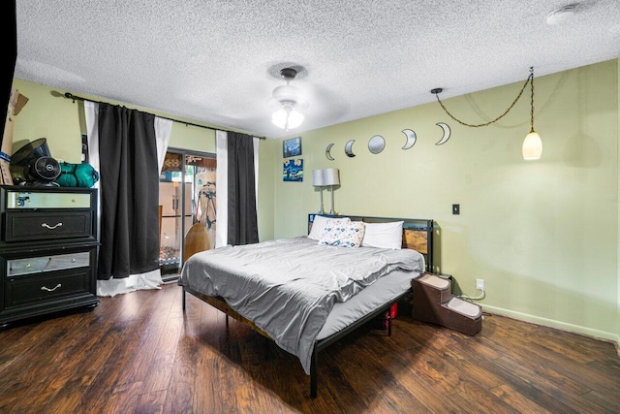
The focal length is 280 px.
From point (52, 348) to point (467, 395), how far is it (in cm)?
309

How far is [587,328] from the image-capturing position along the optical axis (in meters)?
2.54

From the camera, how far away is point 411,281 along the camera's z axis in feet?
9.37

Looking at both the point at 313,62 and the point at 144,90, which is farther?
the point at 144,90

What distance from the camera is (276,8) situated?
1873 millimetres

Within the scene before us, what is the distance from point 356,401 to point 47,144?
3.95 meters

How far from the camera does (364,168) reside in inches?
161

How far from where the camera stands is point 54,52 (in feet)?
7.97

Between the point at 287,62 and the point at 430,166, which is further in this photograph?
the point at 430,166

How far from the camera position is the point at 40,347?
2.28m

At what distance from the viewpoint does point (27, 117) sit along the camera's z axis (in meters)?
3.02

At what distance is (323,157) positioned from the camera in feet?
15.1

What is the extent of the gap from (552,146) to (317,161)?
2971 millimetres

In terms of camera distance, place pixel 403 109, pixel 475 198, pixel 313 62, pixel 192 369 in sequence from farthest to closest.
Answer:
1. pixel 403 109
2. pixel 475 198
3. pixel 313 62
4. pixel 192 369

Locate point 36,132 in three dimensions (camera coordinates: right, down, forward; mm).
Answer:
(-2977, -811, 3070)

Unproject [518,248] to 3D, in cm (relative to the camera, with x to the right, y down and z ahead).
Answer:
(213, 43, 288)

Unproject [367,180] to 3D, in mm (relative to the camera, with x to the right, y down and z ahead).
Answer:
(829, -376, 4059)

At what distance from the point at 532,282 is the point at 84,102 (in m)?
5.28

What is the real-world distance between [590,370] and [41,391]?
369 centimetres

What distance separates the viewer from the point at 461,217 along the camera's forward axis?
3.23 metres

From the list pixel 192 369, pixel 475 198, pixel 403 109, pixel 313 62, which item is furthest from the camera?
pixel 403 109

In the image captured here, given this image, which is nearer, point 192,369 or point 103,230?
point 192,369

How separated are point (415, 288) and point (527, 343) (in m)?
0.96
